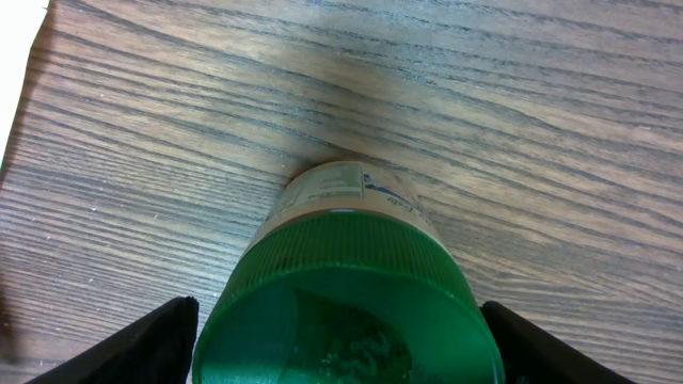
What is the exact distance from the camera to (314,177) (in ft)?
0.398

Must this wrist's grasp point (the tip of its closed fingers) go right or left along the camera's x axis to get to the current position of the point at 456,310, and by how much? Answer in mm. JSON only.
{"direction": "right", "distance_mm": 23}

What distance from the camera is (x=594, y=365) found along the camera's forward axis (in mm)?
61

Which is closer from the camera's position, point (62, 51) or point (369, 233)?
point (369, 233)

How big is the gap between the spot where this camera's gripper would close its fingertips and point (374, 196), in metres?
0.035

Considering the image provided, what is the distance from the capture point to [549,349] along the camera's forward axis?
6.5cm

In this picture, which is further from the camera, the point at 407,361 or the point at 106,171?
the point at 106,171

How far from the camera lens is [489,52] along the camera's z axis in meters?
0.128

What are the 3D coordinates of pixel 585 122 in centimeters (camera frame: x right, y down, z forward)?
(9.7, -2.7, 13.4)

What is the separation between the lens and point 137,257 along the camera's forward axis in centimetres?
15.9

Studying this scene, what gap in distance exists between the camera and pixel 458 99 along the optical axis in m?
0.134

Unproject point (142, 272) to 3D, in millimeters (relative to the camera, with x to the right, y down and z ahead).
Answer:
(-92, 38, 161)

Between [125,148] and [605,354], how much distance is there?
239mm

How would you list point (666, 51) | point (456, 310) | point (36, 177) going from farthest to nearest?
1. point (36, 177)
2. point (666, 51)
3. point (456, 310)

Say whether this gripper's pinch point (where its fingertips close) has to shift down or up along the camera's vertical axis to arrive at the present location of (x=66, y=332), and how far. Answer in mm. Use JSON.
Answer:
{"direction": "down", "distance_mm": 37}

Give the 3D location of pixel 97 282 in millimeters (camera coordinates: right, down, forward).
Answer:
(-115, 44, 164)

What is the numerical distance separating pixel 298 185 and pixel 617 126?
0.126 m

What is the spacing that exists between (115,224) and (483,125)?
0.164 m

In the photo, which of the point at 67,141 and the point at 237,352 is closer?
the point at 237,352

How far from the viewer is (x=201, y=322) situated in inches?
6.60

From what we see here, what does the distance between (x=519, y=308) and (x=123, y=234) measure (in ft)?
0.606

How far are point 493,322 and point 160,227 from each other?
5.42 inches

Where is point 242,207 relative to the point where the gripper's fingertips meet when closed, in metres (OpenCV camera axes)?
(-0.041, -0.028, 0.055)

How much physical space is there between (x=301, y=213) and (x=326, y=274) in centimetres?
2.8

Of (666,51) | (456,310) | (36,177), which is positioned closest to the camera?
(456,310)

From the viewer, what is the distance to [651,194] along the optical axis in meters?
0.142

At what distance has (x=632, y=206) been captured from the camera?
5.65 inches
